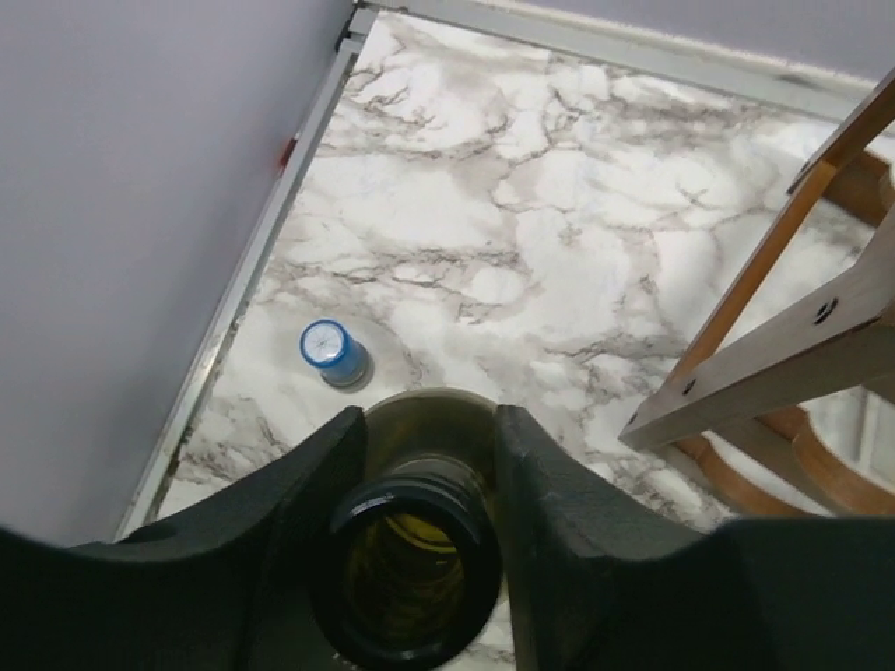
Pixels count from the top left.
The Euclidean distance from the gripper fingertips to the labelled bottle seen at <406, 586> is 5 cm.
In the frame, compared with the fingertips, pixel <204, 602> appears lower.
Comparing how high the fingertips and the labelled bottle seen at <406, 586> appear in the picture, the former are higher.
